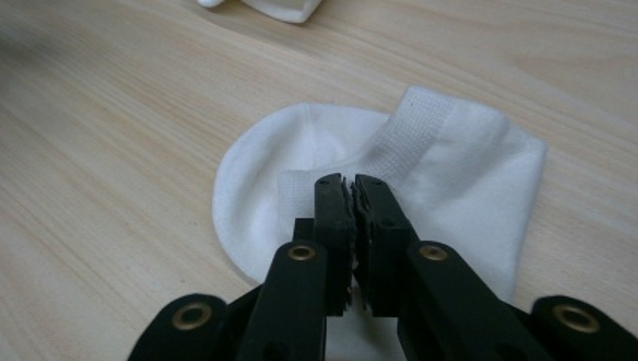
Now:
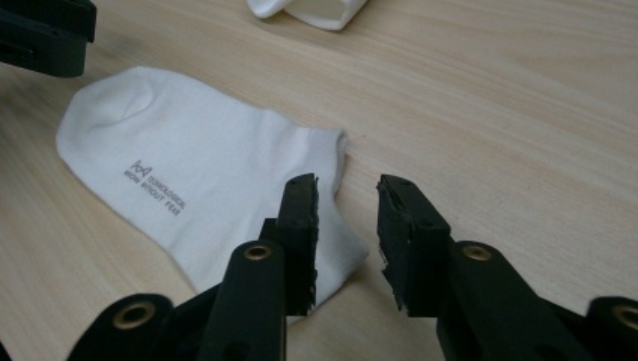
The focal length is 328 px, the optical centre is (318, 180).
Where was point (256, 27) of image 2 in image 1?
[202, 19]
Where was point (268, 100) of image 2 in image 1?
[218, 116]
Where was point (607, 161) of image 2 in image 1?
[620, 194]
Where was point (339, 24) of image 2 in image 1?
[301, 16]
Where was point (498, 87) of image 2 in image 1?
[492, 98]
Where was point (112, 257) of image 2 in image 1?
[29, 332]
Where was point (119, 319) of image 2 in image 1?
on the gripper
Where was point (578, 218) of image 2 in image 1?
[588, 269]
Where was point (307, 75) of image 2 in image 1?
[265, 83]
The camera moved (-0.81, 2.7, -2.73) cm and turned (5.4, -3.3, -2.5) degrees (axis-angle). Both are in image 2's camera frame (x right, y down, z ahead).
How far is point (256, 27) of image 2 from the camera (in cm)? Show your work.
Match in image 1: (202, 19)
Lens distortion: small
Without the rotation = (202, 19) rotated by (-5.4, 3.3, 2.5) degrees = (233, 54)
Parallax in y = 54 - 27 = 27 px
Pixels from centre = 54 - 180 = -126 px
Depth = (focal length * move down - pixels from centre * move ahead) / parallax = (328 * 2.7 - (-126) * (-2.73)) / 27 = (885.6 - 343.98) / 27 = 541.62 / 27 = 20.1 cm
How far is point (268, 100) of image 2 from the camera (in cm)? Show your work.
Match in image 1: (218, 116)
Lens distortion: small
Without the rotation = (218, 116) rotated by (-5.4, 3.3, 2.5) degrees = (242, 145)
Parallax in y = 145 - 100 = 45 px
Pixels from centre = 145 - 180 = -35 px
Depth = (focal length * move down - pixels from centre * move ahead) / parallax = (328 * 2.7 - (-35) * (-2.73)) / 45 = (885.6 - 95.55) / 45 = 790.05 / 45 = 17.6 cm
